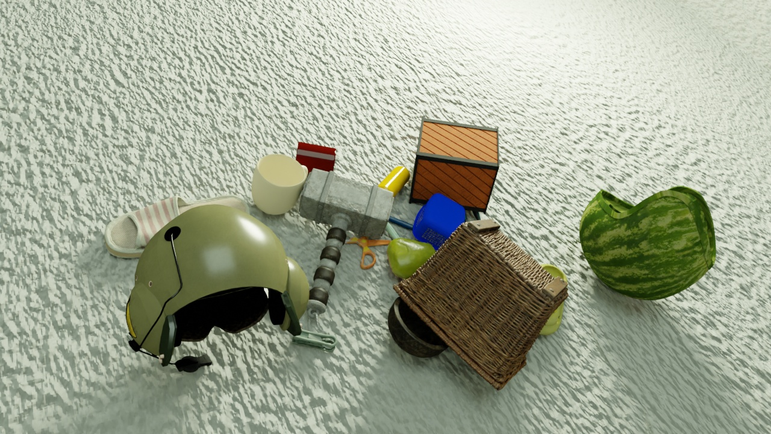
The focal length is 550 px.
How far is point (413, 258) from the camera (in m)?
1.069
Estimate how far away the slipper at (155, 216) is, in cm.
102.2
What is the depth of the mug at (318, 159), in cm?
119.6
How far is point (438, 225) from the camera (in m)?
1.139
